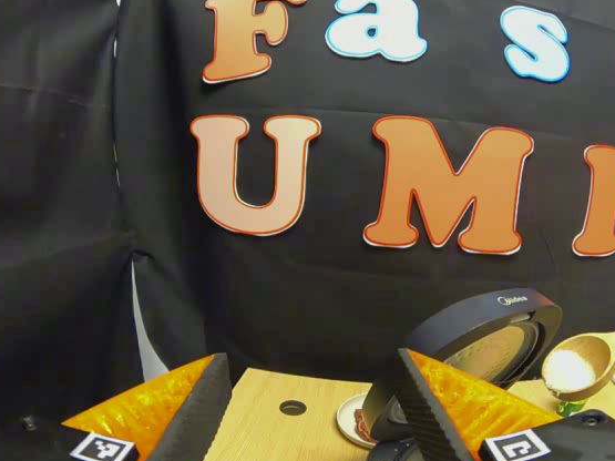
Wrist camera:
Question: farther from camera: the spot at pixel (467, 458) or the spot at pixel (73, 409)?
[A] the spot at pixel (73, 409)
[B] the spot at pixel (467, 458)
Answer: [A] the spot at pixel (73, 409)

Question: Please give distance of the spot at pixel (176, 308) from the spot at pixel (225, 123).
[A] 37.9 inches
[B] 58.0 inches
[C] 24.8 inches
Answer: [C] 24.8 inches

Question: For my depth test, please say which of the spot at pixel (176, 308) and the spot at pixel (401, 247) is the farther object.
[A] the spot at pixel (176, 308)
[B] the spot at pixel (401, 247)
Answer: [A] the spot at pixel (176, 308)

Question: Length of the straight line joining the spot at pixel (73, 409) and the spot at pixel (311, 283)?
[A] 16.4 inches
[B] 51.4 inches
[C] 29.0 inches
Answer: [C] 29.0 inches

